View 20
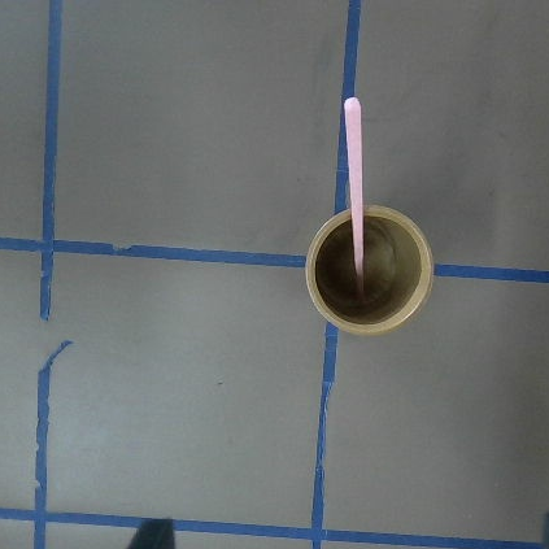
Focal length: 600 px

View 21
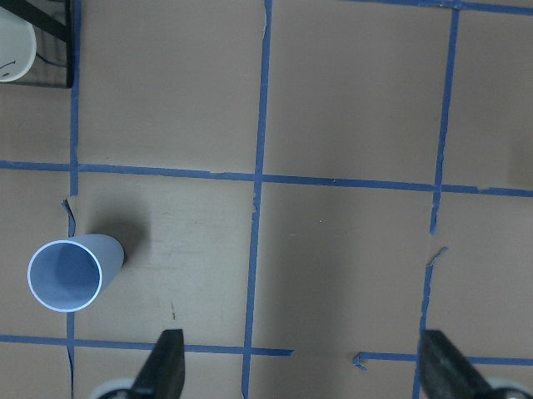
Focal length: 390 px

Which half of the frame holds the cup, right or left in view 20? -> Right
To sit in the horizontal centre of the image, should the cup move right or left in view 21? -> Right
